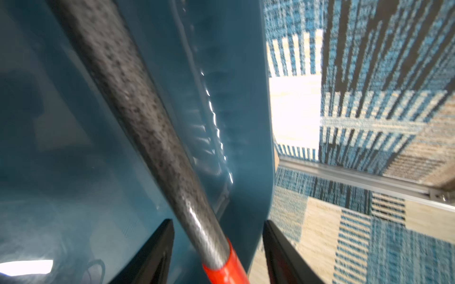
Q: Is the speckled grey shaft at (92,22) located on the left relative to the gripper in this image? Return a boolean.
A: True
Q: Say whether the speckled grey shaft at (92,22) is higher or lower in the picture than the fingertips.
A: Higher
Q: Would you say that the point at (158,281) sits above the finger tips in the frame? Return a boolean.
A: False
